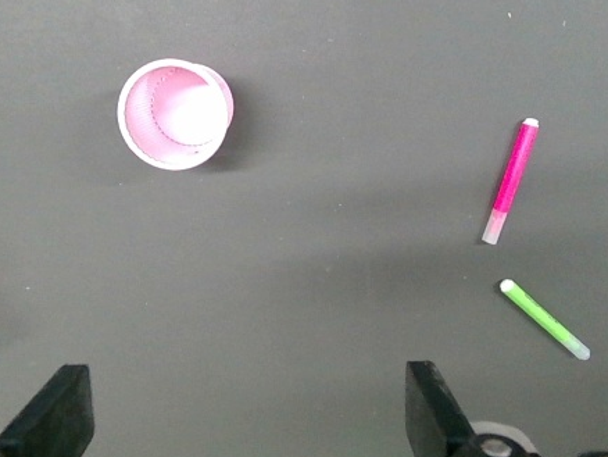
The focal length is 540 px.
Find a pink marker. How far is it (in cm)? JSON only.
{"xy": [528, 132], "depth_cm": 53.3}
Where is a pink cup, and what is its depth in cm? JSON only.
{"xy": [176, 104], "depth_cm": 52.7}
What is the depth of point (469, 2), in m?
0.512
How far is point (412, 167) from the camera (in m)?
0.550
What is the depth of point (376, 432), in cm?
62.3
